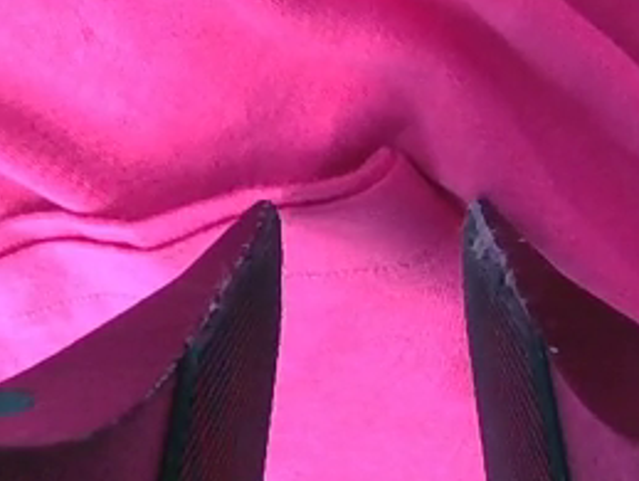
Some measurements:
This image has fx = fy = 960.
Who's closer to the camera, pixel (164, 149) or pixel (188, 393)?
Pixel (188, 393)
Pick the nearer of pixel (576, 109) and pixel (82, 455).
Pixel (82, 455)
Camera distance of pixel (250, 94) (cm)?
16.0 cm
Give an estimate of the distance between pixel (576, 109) and pixel (164, 149). In cm, please.
7.4 cm
How much further away from here is pixel (215, 131) than pixel (613, 62) (cm)?
3.5 cm
